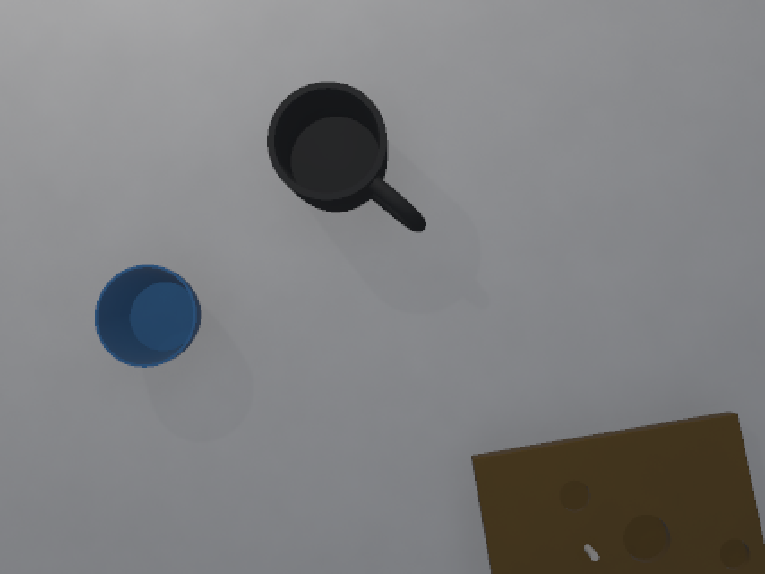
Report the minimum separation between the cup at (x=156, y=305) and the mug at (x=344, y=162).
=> ~3 inches
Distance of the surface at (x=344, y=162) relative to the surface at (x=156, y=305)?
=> ~6 inches
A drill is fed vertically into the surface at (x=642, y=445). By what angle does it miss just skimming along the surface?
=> ~90 deg
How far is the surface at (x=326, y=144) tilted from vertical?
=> ~90 deg
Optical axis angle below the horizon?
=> ~87 deg
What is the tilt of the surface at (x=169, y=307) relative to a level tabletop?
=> ~0 deg
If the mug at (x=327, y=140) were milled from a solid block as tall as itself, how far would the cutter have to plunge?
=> ~3 inches
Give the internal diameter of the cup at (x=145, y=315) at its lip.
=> ~2 inches
